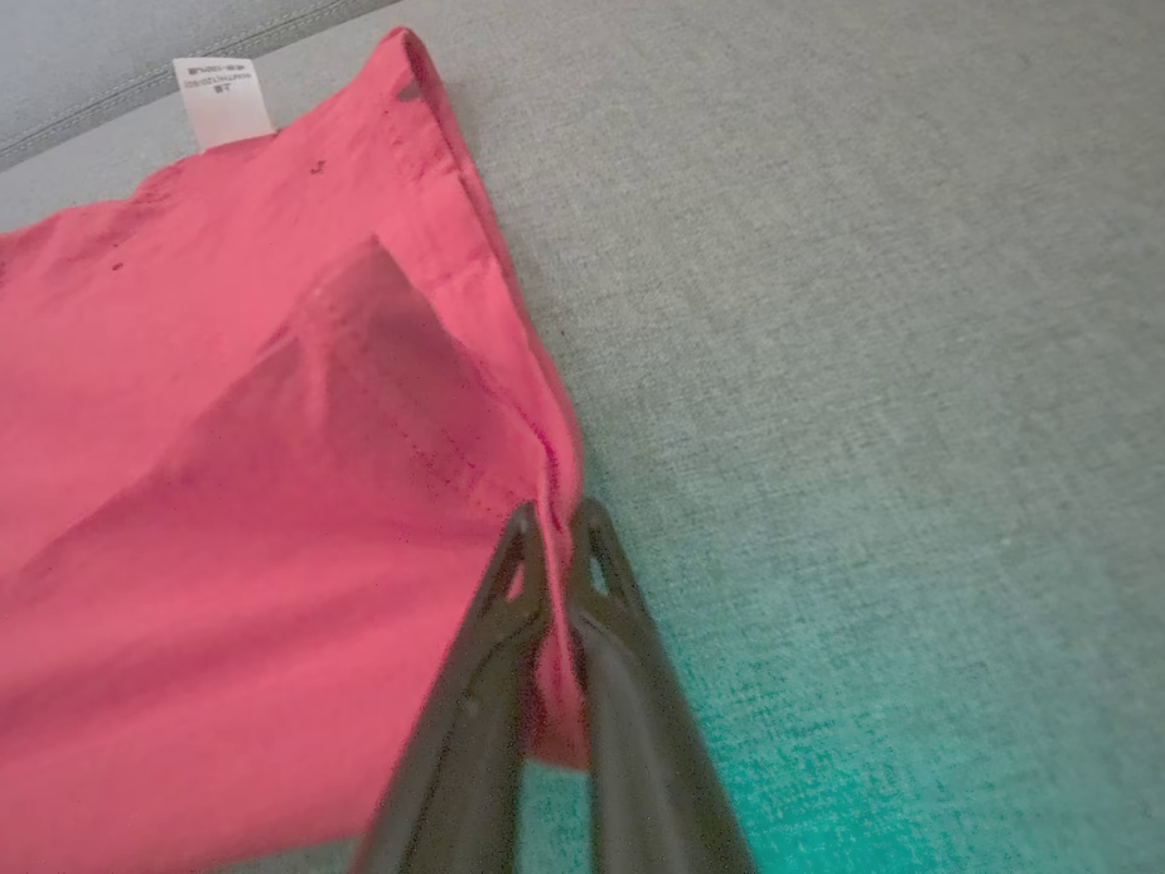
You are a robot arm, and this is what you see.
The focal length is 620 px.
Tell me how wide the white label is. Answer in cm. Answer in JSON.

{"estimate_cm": 2.7}

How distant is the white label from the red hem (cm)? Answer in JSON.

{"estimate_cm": 20.4}

